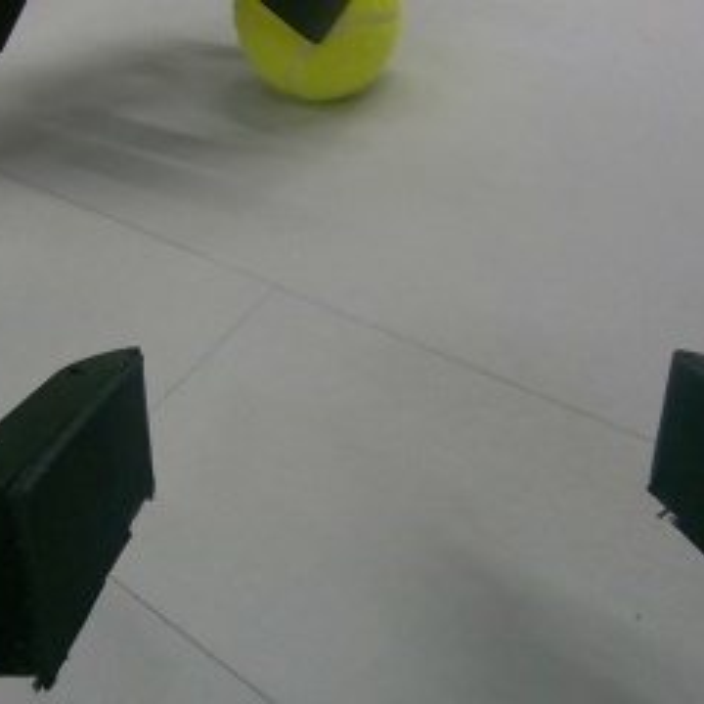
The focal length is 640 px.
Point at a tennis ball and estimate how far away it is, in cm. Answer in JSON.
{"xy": [327, 68], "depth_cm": 24.2}
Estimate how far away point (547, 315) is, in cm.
18.2
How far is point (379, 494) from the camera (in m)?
0.15
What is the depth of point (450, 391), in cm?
16.6
